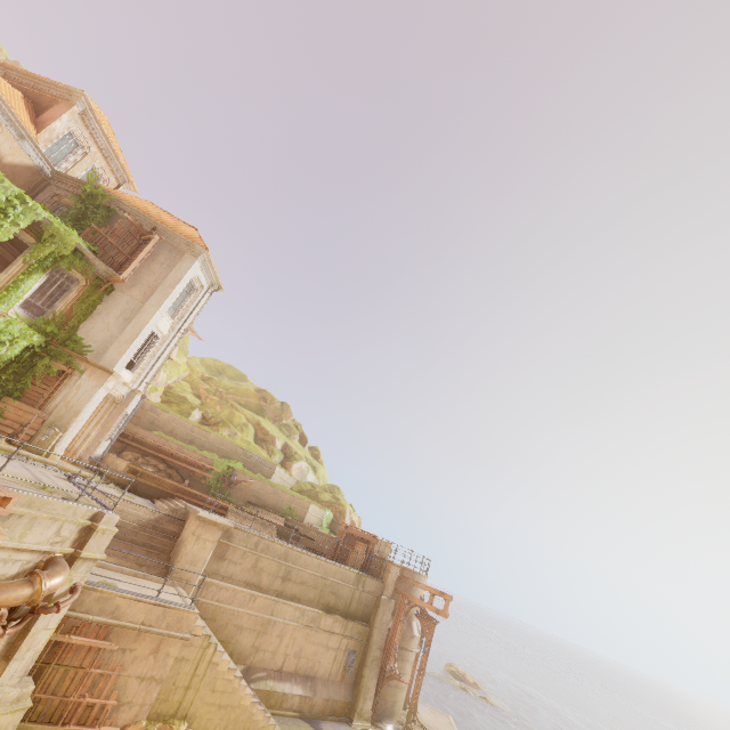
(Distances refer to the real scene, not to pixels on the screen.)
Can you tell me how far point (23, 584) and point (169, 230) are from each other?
1808 centimetres

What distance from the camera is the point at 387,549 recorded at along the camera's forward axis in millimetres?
26672

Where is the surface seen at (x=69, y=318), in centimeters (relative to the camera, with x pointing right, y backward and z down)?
(-1446, -1783, -226)

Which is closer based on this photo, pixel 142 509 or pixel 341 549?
pixel 142 509

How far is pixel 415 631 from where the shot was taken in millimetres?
20938

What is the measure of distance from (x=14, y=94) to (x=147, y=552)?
879 inches

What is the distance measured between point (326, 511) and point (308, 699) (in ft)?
37.8

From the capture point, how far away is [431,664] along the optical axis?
4875cm

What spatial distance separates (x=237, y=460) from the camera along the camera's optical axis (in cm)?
2523

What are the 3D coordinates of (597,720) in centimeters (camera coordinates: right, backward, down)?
(3702, -5822, 5667)

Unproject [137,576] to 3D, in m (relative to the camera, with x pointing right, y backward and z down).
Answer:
(-7.99, -12.82, 7.43)

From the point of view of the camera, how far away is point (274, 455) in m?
33.2

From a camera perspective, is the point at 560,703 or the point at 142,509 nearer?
the point at 142,509

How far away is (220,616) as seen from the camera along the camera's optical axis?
582 inches

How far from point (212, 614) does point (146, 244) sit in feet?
60.3

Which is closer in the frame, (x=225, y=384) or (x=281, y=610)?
(x=281, y=610)

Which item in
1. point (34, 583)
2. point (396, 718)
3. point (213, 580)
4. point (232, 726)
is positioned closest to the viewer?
point (34, 583)

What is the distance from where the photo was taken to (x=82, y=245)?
687 inches

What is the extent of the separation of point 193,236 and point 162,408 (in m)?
11.2

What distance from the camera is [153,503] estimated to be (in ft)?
58.9

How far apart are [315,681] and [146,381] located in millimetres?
17541

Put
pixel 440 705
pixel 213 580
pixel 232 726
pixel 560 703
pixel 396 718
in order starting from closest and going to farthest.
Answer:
pixel 232 726 → pixel 213 580 → pixel 396 718 → pixel 440 705 → pixel 560 703

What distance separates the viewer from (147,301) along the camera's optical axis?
19484mm
